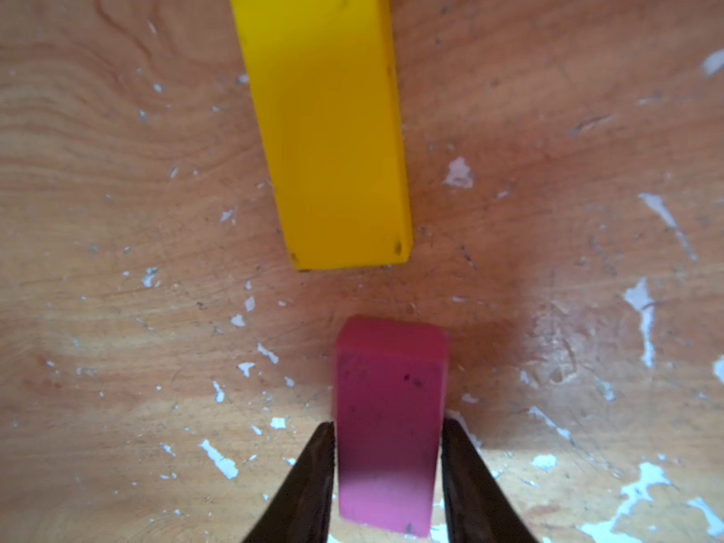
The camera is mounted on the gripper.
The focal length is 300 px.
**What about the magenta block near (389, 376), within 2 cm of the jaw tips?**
No

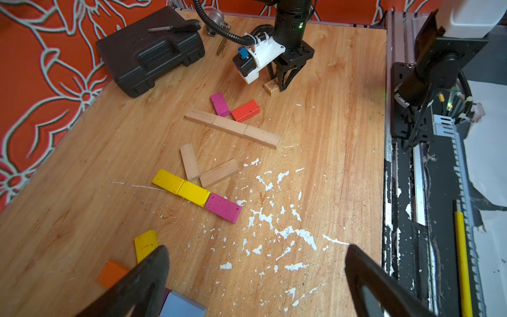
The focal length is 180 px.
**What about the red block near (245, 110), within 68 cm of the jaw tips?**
Yes

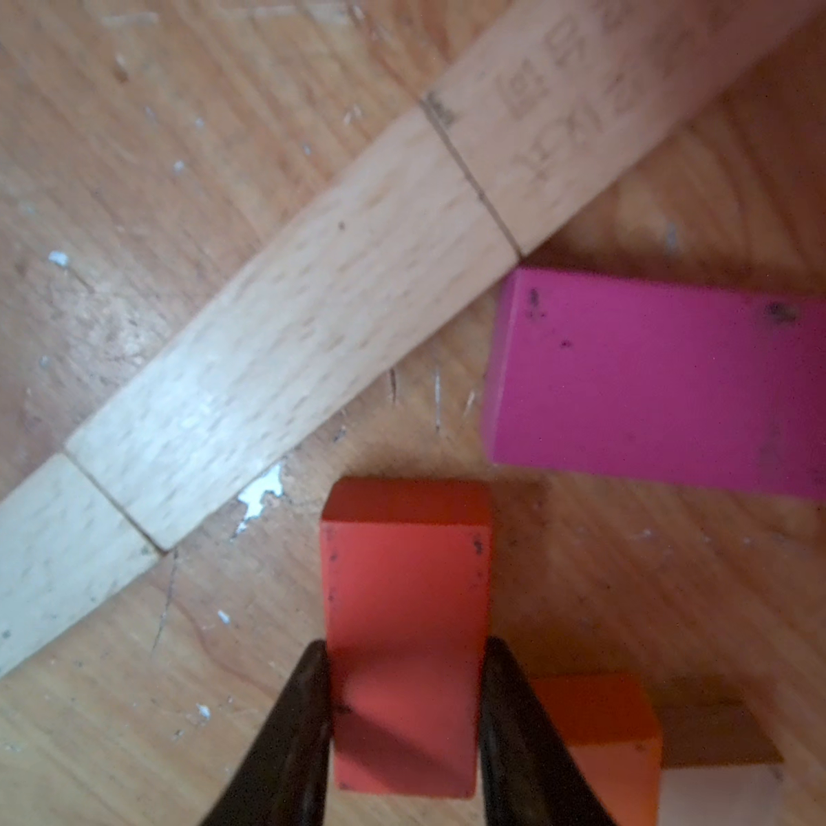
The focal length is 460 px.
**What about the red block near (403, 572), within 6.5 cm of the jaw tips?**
Yes

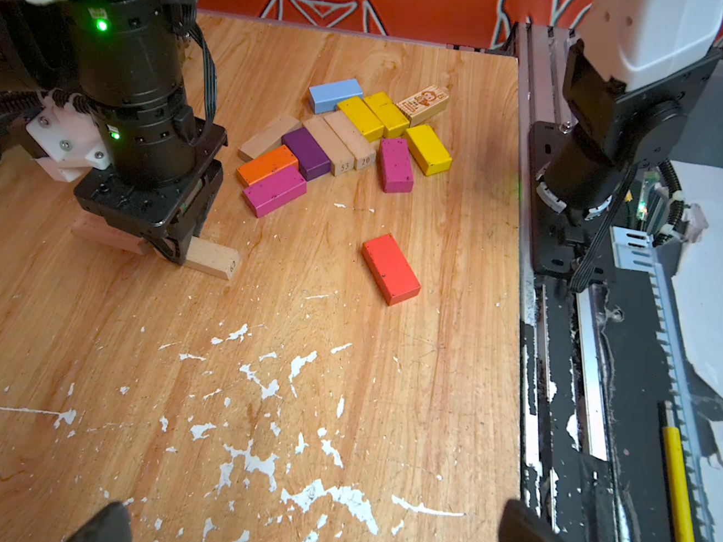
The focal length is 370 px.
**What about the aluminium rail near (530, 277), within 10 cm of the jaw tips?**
No

